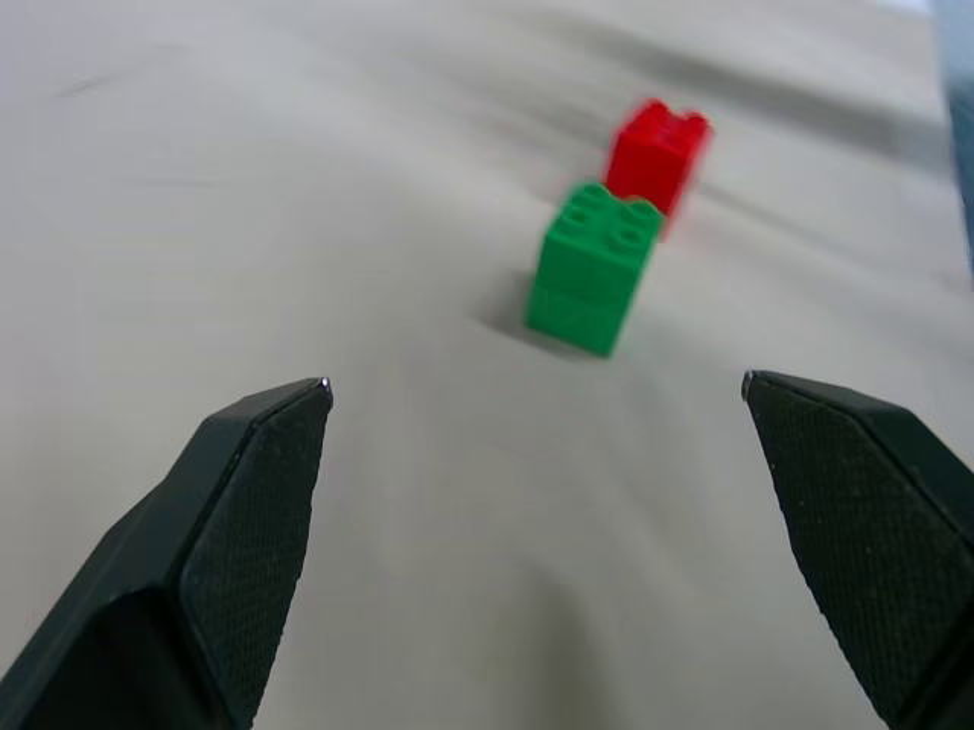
**Question:** Of the two sideways gaps around the red cube at (661, 143), is the gap to the left border the larger one?
**Answer:** yes

**Question:** If this photo were rotated 90 degrees counterclockwise, would the red cube at (661, 143) end up nearer the top or bottom?
**Answer:** top

